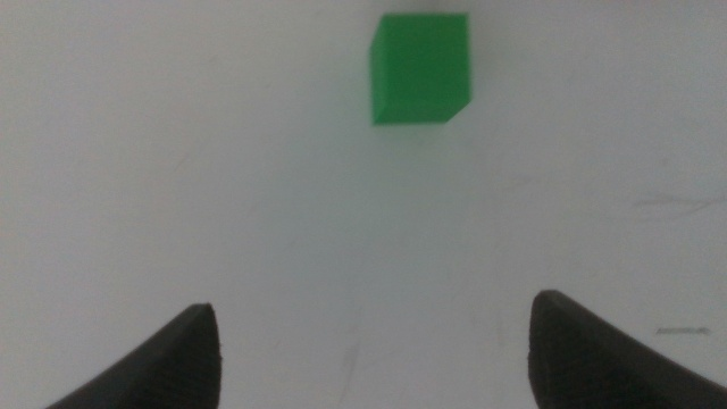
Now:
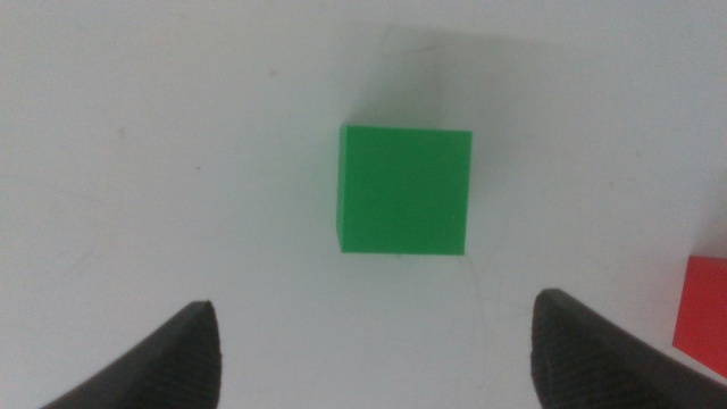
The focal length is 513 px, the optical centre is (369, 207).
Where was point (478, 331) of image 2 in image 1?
[488, 199]
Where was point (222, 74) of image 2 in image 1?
[278, 19]
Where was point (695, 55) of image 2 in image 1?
out of view
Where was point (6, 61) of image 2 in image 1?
[122, 18]
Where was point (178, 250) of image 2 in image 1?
[252, 148]
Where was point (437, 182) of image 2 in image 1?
[444, 51]
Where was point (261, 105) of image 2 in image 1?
[307, 38]
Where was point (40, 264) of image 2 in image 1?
[147, 164]
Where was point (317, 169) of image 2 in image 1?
[351, 82]
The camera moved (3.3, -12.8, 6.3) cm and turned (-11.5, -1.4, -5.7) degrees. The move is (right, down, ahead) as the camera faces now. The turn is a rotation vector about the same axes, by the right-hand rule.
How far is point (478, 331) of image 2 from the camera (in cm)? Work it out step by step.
Same point in image 1: (488, 199)
Lens distortion: small
With the camera's turn undone = (488, 199) rotated by (11.5, 1.4, 5.7) degrees = (509, 107)
Parallax in y = 107 - 331 = -224 px
Pixels from centre = 107 - 207 = -100 px
Depth = (focal length · move down - pixels from centre · move ahead) / parallax = (513 · (-12.8) - (-100) · 6.3) / (-224) = (-6566.4 - (-630)) / (-224) = -5936.4 / (-224) = 26.5 cm
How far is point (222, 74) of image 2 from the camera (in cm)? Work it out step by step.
Same point in image 1: (278, 19)
Lens distortion: small
With the camera's turn undone = (278, 19) rotated by (11.5, 1.4, 5.7) degrees = (309, -116)
Parallax in y = -116 - 74 = -190 px
Pixels from centre = -116 - 207 = -323 px
Depth = (focal length · move down - pixels from centre · move ahead) / parallax = (513 · (-12.8) - (-323) · 6.3) / (-190) = (-6566.4 - (-2034.9)) / (-190) = -4531.5 / (-190) = 23.9 cm
